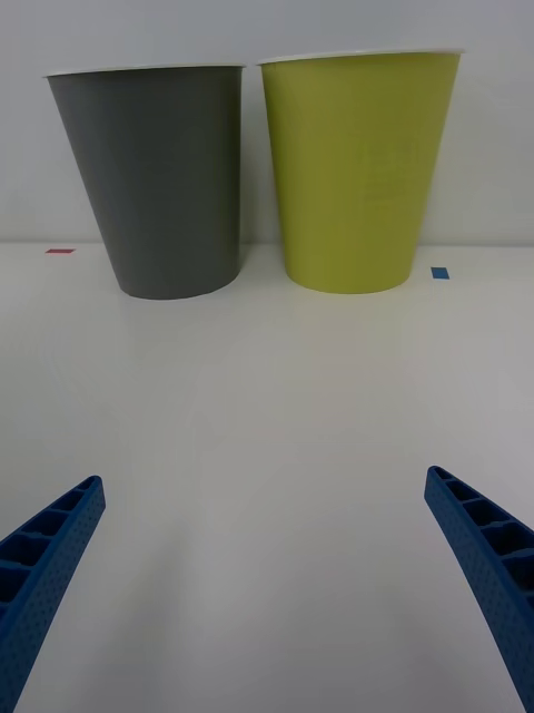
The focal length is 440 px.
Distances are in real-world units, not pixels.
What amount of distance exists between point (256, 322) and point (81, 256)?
35.7 cm

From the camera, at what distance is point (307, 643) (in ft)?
0.64

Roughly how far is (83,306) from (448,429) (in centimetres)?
41.1

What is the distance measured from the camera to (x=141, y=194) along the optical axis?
0.44 m

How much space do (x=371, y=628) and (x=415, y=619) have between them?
2.2cm

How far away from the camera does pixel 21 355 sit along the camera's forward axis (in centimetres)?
42.0

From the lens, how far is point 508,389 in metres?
0.34

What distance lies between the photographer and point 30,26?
1.778 feet

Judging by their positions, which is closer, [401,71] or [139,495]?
[139,495]

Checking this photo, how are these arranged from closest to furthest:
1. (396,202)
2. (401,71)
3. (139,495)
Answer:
1. (139,495)
2. (401,71)
3. (396,202)

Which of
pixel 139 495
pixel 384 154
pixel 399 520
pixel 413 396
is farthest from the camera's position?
pixel 384 154

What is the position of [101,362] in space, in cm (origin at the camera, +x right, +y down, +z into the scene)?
(-15.1, 0.5, 40.3)

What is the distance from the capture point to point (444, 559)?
0.738 ft

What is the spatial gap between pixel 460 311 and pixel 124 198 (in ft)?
1.20

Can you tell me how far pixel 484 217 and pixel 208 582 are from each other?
584 millimetres

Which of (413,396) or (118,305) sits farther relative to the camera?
(118,305)

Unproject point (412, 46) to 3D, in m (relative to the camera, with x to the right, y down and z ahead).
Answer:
(0.167, -0.354, 0.492)

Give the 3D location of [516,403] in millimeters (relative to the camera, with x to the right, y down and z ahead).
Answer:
(189, 35, 326)

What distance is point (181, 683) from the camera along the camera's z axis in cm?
18.4

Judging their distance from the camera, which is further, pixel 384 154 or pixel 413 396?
pixel 384 154

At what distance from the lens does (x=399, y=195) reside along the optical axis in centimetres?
44.0

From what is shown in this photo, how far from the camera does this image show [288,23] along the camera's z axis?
49.7 centimetres

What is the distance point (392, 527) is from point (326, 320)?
9.70 inches
